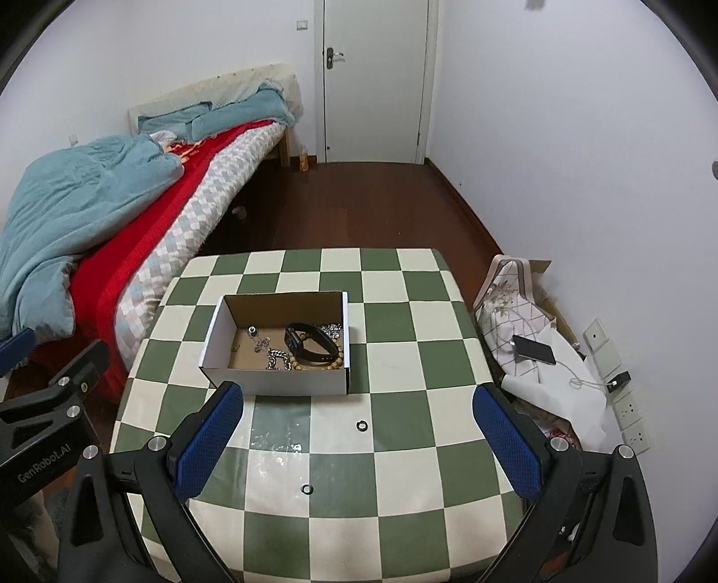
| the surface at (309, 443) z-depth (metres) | 0.292 |
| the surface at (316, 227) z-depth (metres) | 1.449 |
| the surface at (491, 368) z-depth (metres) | 0.780 |
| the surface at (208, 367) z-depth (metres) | 0.296 |
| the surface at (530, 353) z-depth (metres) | 0.658 |
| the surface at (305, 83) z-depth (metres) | 1.695 |
